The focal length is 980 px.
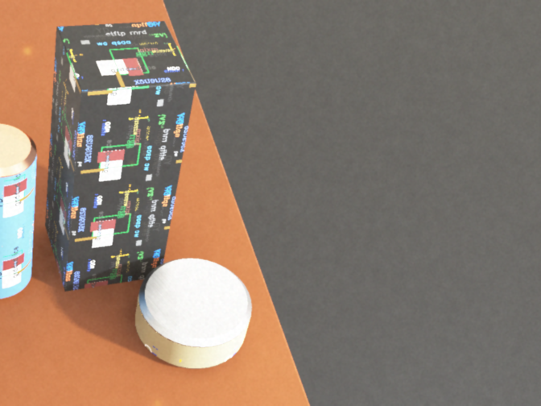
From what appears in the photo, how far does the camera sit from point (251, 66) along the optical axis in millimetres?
2217

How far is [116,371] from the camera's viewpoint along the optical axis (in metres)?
0.708

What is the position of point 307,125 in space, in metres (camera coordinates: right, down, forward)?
(0.079, -0.167, 2.104)

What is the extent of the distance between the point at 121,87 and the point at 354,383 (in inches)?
43.33

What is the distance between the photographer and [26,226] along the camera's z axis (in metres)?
0.693

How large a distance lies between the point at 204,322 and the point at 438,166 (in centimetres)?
144.9

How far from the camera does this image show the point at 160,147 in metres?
0.677

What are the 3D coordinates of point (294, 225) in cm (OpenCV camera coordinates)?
(4.6, 4.4, 187.5)

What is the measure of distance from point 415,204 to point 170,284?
4.311 ft

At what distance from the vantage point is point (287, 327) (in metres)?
1.692

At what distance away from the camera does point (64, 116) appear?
26.57 inches

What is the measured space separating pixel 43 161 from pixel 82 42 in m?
0.218

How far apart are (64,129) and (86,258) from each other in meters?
0.106

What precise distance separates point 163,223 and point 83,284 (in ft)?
0.266

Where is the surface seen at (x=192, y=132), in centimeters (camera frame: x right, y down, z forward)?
(-7.3, -6.6, 91.5)

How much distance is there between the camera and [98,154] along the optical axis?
66.1cm

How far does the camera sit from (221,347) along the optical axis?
710 mm

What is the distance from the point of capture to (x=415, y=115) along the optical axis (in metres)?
2.207
